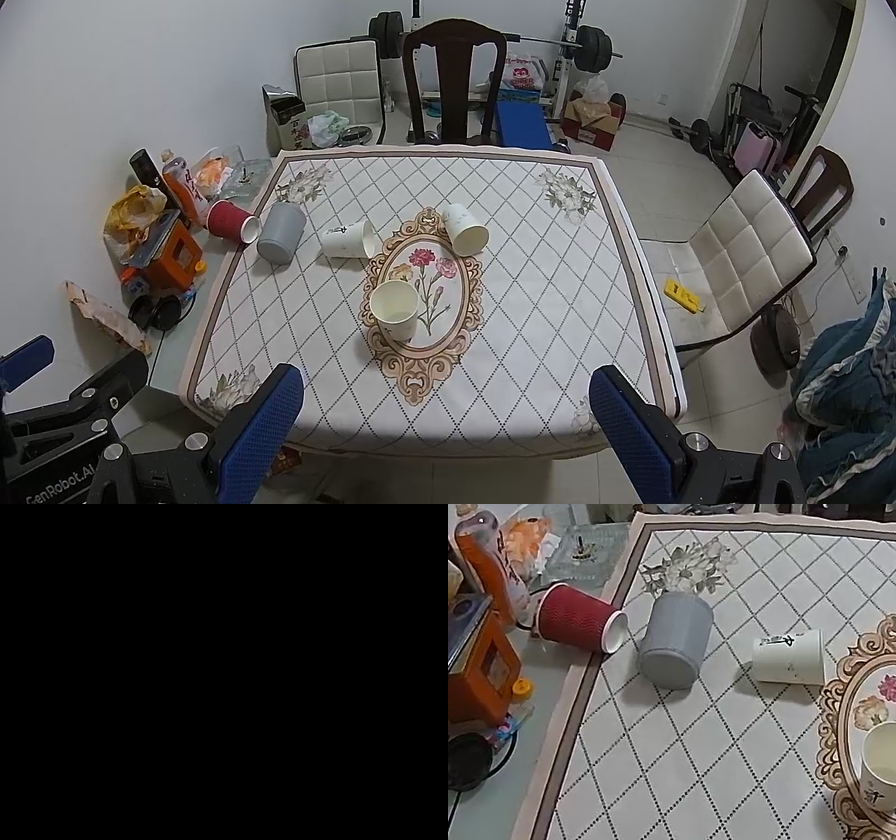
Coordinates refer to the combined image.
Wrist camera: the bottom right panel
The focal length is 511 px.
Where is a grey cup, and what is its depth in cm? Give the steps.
Pixel: (674, 650)
Opposite edges: (658, 688), (691, 590)
Apparent size = √((691 − 658)² + (688 − 590)²) = 103 px
Actual size ≈ 13.3 cm
Distance = focal length × actual size ÷ apparent size = 511 × 13.3 ÷ 103 = 66.0 cm
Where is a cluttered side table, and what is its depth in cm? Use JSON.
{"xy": [484, 826], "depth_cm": 57.7}
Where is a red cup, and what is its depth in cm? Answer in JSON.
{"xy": [578, 617], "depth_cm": 66.4}
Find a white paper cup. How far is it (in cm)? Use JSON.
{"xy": [894, 765], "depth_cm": 48.5}
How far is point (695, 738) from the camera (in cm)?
62.0
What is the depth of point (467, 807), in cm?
59.5
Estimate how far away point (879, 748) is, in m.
0.495
